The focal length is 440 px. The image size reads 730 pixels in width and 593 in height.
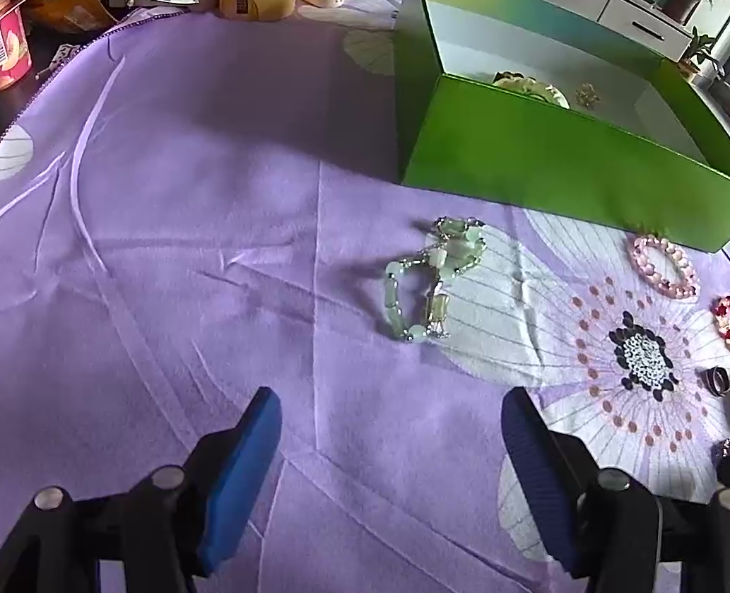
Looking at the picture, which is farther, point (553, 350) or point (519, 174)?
point (519, 174)

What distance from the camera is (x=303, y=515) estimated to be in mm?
138

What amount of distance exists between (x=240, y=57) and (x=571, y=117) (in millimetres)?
227

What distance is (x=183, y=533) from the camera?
6.5cm

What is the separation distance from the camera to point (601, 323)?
0.689ft

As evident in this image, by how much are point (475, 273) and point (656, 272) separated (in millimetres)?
137

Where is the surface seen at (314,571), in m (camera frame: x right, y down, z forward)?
(-0.019, 0.095, 0.128)

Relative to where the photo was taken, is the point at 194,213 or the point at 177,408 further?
the point at 194,213

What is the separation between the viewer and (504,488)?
6.15 inches

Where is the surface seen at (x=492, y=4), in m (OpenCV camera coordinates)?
(0.107, -0.250, 0.299)

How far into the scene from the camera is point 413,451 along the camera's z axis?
6.23 inches

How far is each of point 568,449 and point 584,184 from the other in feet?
0.62

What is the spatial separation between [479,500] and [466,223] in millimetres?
135

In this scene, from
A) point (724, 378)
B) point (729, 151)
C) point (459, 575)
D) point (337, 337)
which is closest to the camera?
point (459, 575)

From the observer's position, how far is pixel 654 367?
7.94 inches

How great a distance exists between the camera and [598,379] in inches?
7.52

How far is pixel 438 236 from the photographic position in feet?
0.71
